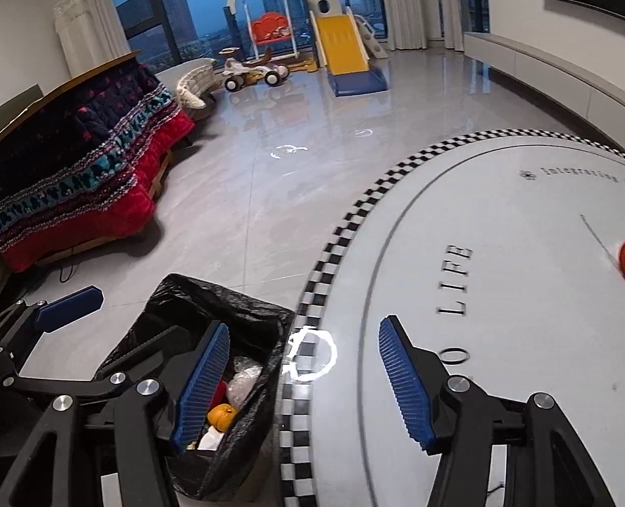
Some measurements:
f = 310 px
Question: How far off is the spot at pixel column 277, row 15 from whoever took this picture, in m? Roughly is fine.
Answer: 2.27 meters

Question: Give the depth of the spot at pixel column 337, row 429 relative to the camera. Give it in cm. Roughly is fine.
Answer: 19 centimeters

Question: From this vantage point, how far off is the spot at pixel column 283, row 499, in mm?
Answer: 155 millimeters

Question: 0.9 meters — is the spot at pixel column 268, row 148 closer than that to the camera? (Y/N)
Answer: N

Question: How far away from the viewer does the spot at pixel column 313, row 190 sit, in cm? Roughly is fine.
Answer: 113 centimeters

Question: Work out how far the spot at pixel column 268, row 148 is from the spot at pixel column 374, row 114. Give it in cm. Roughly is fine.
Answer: 62 centimeters

